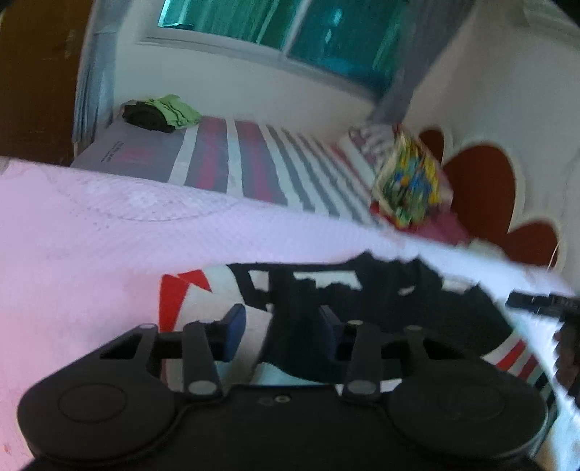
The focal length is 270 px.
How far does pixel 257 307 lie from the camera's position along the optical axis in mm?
184

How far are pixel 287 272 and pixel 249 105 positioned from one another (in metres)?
1.45

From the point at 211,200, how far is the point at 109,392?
9.41 inches

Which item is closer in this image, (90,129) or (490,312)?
(490,312)

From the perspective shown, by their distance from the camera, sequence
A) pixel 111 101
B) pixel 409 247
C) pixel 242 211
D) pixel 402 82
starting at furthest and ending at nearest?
1. pixel 402 82
2. pixel 111 101
3. pixel 409 247
4. pixel 242 211

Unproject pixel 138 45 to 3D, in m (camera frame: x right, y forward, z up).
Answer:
(-0.760, 0.949, 1.061)

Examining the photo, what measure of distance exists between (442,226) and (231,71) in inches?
55.34

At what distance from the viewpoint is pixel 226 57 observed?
3.819 ft

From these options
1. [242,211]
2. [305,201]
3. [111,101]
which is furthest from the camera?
[111,101]

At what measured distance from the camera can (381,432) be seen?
0.152ft

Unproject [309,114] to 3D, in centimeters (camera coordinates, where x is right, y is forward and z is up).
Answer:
(15.7, 150.3, 81.9)

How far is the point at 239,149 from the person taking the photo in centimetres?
108.9

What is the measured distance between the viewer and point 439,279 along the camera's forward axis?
30.5 cm

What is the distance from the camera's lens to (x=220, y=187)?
2.655 feet

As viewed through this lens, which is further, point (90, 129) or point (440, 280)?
point (90, 129)

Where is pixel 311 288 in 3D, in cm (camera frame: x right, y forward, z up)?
(2.1, 20.7, -3.1)

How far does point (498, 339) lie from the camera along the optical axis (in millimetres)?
248

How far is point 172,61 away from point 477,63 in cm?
196.2

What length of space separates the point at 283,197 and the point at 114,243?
750 millimetres

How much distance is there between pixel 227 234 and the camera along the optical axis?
0.24m

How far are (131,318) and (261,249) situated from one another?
12.8 centimetres

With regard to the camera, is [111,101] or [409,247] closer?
[409,247]

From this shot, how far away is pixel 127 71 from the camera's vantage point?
102.1cm
